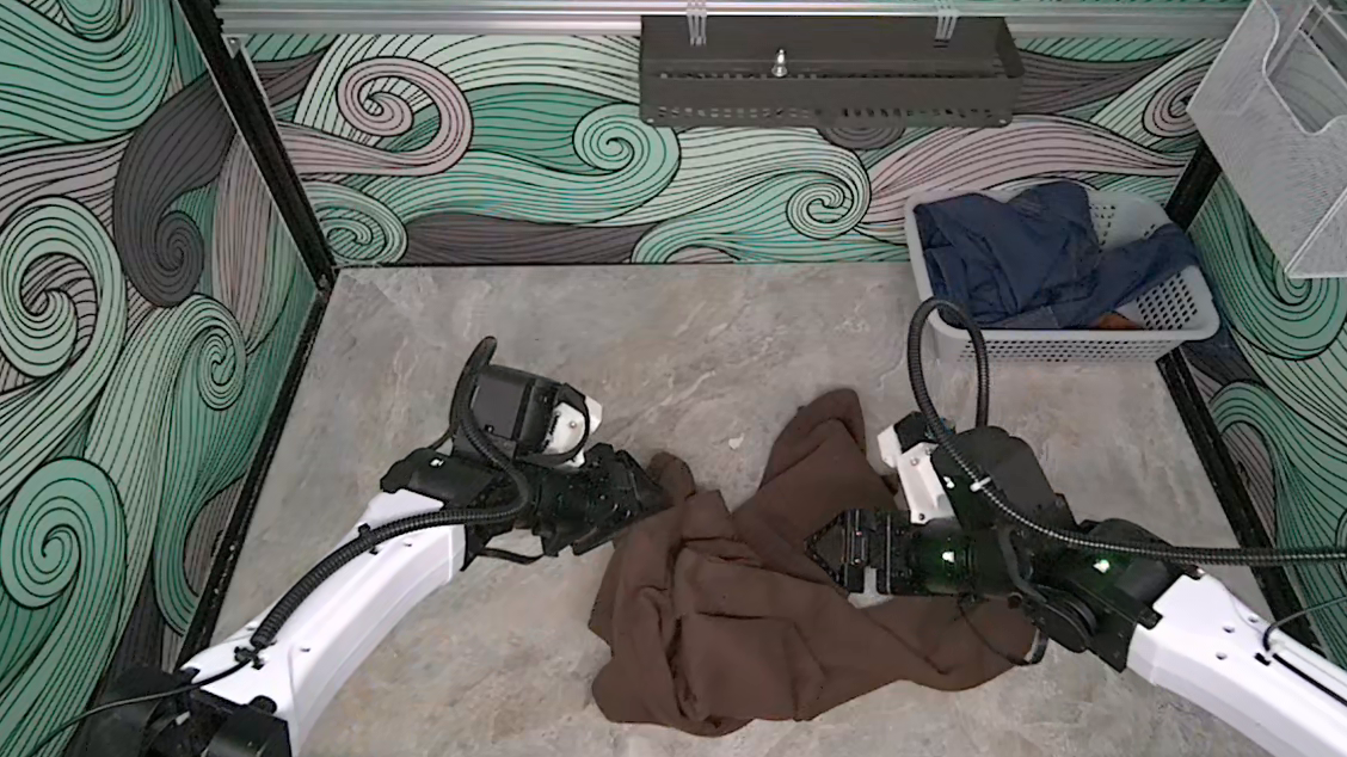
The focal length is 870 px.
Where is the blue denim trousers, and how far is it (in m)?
(1034, 257), 1.149 m
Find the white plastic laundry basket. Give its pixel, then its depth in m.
(1016, 272), 1.138 m
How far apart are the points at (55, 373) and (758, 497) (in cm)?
69.3
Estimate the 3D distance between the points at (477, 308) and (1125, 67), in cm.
89.0
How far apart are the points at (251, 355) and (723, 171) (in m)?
0.654
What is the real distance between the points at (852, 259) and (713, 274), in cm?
20.6
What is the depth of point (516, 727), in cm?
84.0
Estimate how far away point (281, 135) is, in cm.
111.9
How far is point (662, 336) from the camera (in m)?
1.182
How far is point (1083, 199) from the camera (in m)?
1.185
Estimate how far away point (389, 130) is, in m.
1.122
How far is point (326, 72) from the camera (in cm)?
105.4
